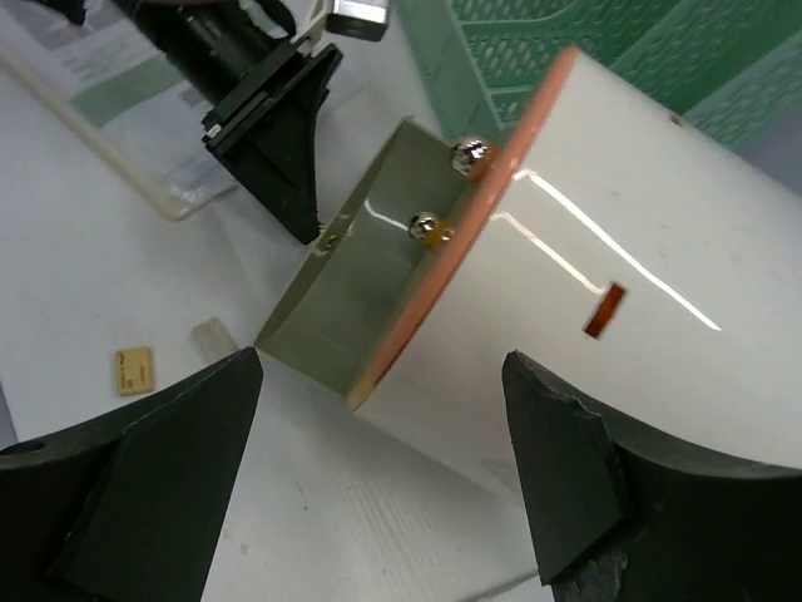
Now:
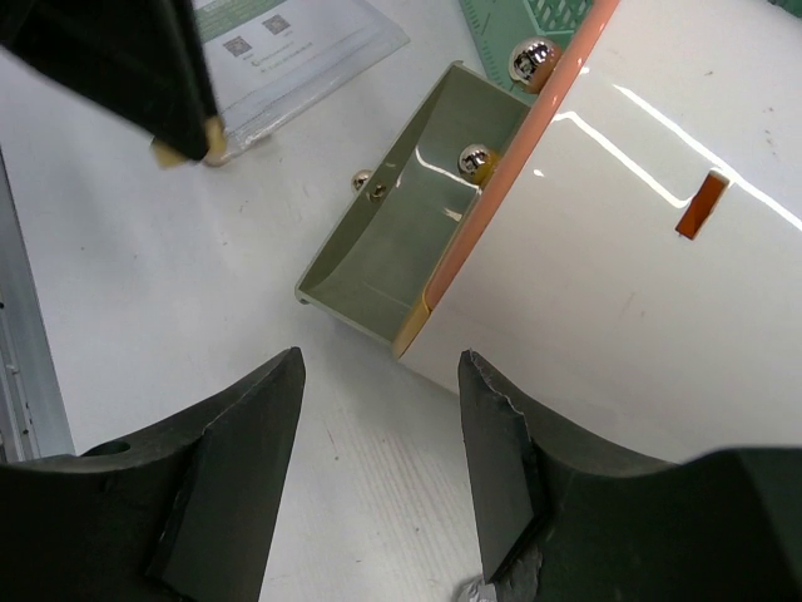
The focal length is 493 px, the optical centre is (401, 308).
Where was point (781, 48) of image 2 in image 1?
[672, 168]
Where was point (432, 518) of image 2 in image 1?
[399, 559]
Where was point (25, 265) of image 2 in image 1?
out of view
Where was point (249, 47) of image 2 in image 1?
hidden
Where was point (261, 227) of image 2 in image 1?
[223, 283]
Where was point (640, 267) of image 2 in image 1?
[561, 365]
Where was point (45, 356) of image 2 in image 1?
[10, 425]
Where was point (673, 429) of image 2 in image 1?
hidden
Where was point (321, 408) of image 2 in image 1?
[288, 459]
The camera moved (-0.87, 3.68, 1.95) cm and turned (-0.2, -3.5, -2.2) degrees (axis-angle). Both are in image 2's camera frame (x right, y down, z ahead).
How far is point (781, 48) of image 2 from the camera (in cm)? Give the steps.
Match in image 1: (672, 168)
Lens distortion: small
With the camera's turn undone = (672, 168) rotated by (0.2, 3.5, 2.2) degrees = (718, 172)
Shift in y = 172 - 48 = 124 px
Pixels from centre = 172 - 308 = -136 px
Depth = (focal length · move down - pixels from centre · move ahead) / shift = (493 · 3.68 - (-136) · 1.95) / 124 = (1814.24 - (-265.2)) / 124 = 2079.44 / 124 = 16.8 cm
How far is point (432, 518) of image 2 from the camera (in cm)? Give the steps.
Match in image 1: (399, 559)
Lens distortion: small
With the camera's turn undone = (399, 559) rotated by (0.2, 3.5, 2.2) degrees = (420, 557)
Shift in y = 557 - 518 = 39 px
Pixels from centre = 557 - 308 = 249 px
Depth = (focal length · move down - pixels from centre · move ahead) / shift = (493 · 3.68 - 249 · 1.95) / 39 = (1814.24 - 485.55) / 39 = 1328.69 / 39 = 34.1 cm
